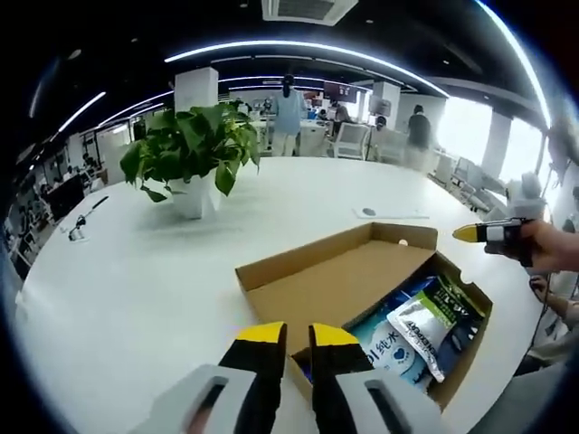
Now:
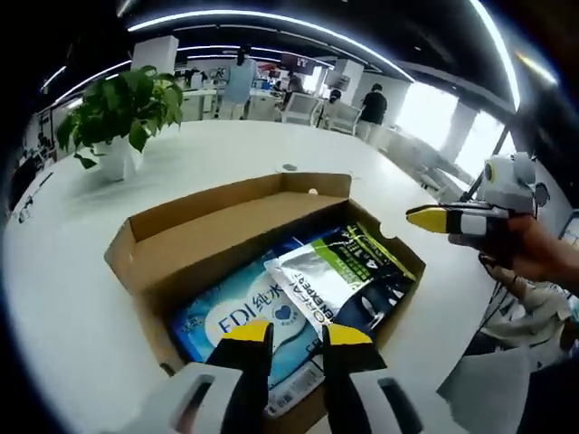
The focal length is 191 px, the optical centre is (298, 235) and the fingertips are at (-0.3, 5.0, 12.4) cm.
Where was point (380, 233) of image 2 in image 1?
[460, 280]
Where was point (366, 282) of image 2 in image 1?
[454, 323]
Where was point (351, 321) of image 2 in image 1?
[446, 354]
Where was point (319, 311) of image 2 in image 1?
[426, 349]
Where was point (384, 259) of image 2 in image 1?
[463, 301]
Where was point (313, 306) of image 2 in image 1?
[422, 346]
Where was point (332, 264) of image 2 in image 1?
[432, 311]
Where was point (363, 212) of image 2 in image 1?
[447, 262]
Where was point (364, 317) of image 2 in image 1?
[453, 351]
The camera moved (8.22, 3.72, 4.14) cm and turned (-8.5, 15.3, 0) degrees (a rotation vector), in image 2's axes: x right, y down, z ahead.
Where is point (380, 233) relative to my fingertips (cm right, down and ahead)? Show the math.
Same point in image 1: (460, 280)
Lens distortion: too large to triangulate
Depth by eye ≈ 25.0 cm
Right of the camera ≈ 11.5 cm
Down from the camera ≈ -0.2 cm
Offset = (right, down, depth) - fingertips = (11.5, -0.2, 25.0) - (-0.3, 5.0, 12.4) = (11.8, -5.2, 12.6) cm
Between the fingers? no
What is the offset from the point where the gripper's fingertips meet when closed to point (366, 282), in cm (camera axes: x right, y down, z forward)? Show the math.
Same point in image 1: (454, 323)
Lens distortion: too large to triangulate
Depth by eye ≈ 19.6 cm
Right of the camera ≈ 7.6 cm
Down from the camera ≈ 5.2 cm
Offset = (right, down, depth) - fingertips = (7.6, 5.2, 19.6) - (-0.3, 5.0, 12.4) = (7.9, 0.2, 7.2) cm
Between the fingers? no
